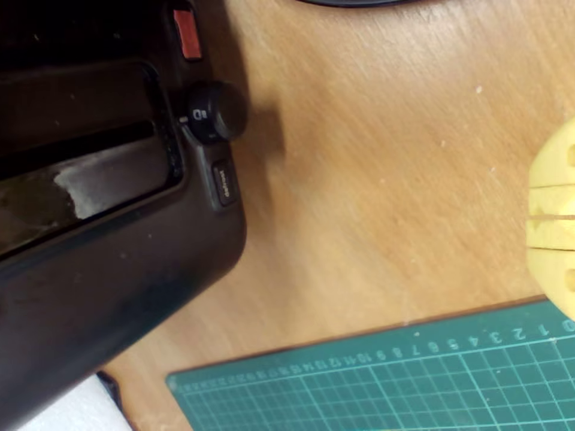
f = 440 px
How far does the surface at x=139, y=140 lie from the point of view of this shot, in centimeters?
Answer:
About 21.8 centimeters from the camera.
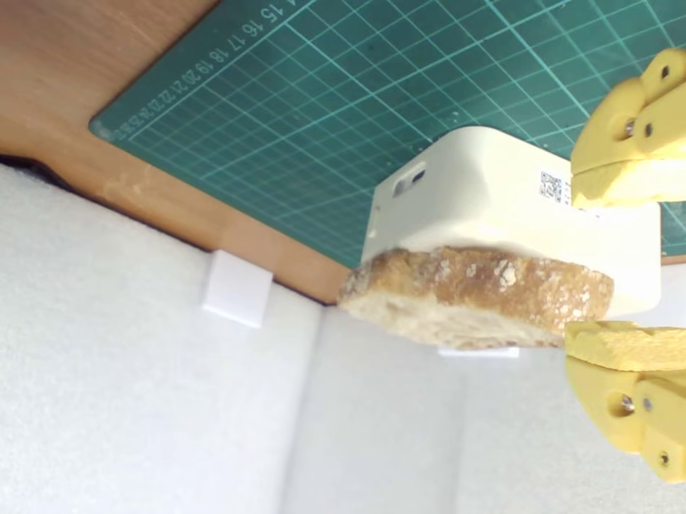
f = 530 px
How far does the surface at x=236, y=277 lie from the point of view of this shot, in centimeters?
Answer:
About 52.4 centimeters from the camera.
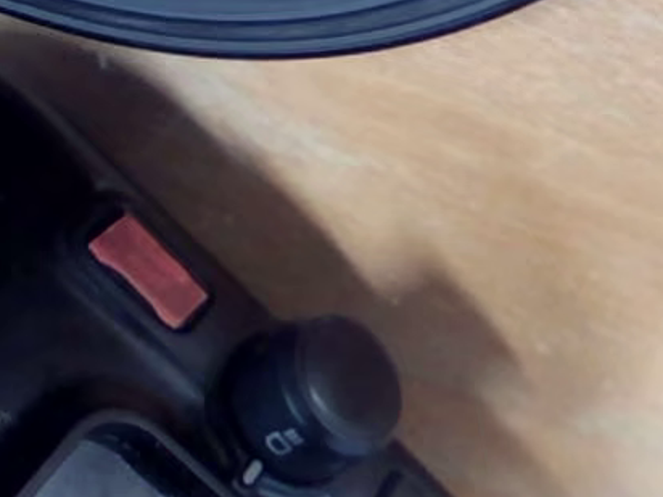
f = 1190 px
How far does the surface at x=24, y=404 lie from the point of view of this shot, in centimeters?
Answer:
About 21.9 centimeters from the camera.
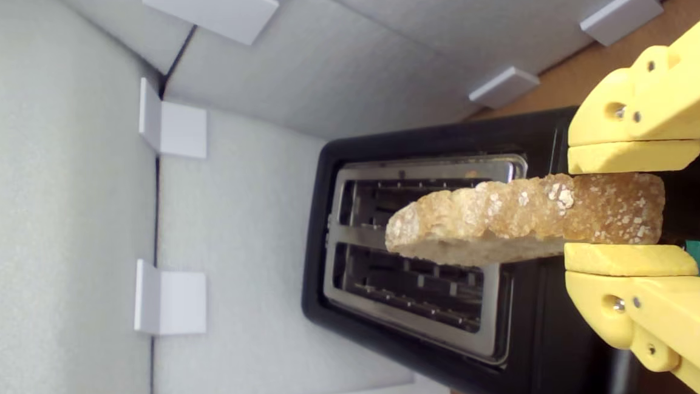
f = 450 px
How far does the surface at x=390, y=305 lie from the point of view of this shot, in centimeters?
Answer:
About 48.2 centimeters from the camera.
